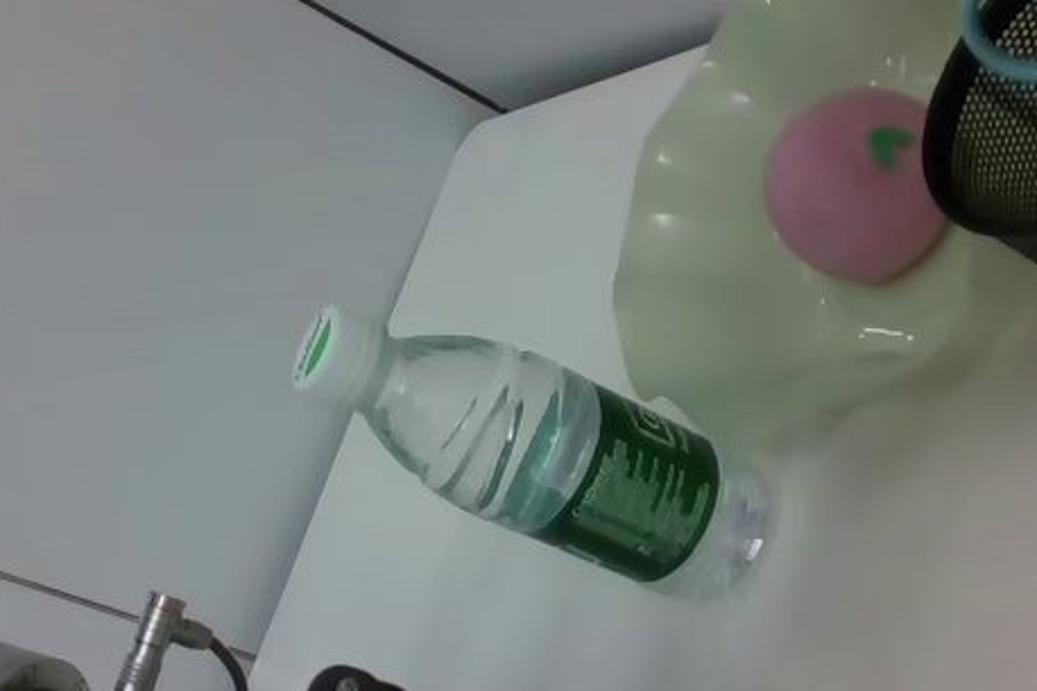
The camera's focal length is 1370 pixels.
How wide does the bottle at 549,456 measure? (Unit: cm)
=> 5.8 cm
Estimate the actual length of the bottle at 549,456. (Unit: cm)
=> 17.8 cm
